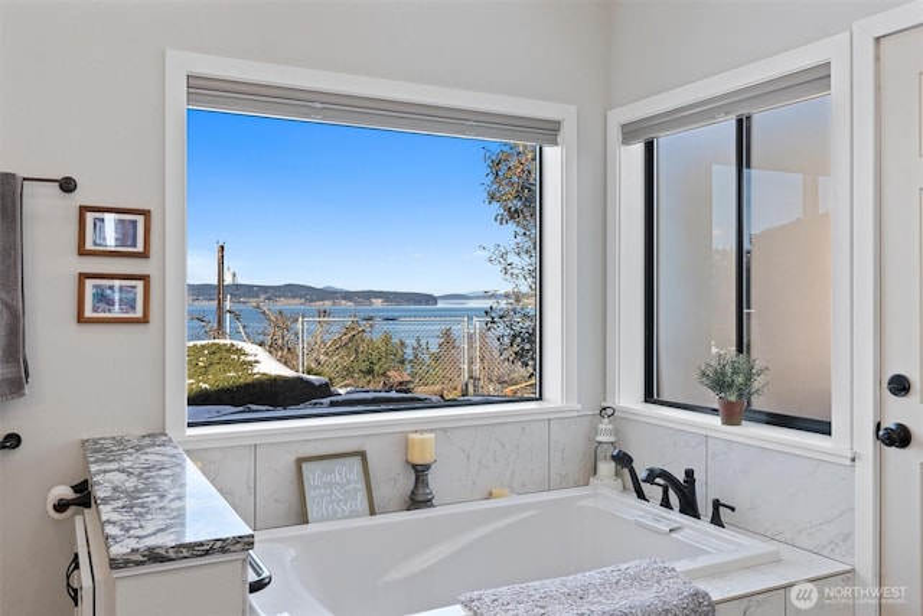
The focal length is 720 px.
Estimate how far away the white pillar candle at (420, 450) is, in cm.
267.6
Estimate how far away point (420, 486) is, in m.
2.689
